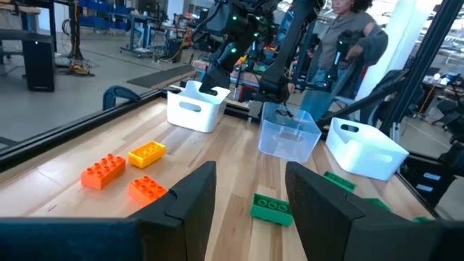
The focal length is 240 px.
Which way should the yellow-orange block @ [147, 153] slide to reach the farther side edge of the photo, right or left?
Right
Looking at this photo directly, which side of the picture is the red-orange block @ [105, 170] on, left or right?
Left
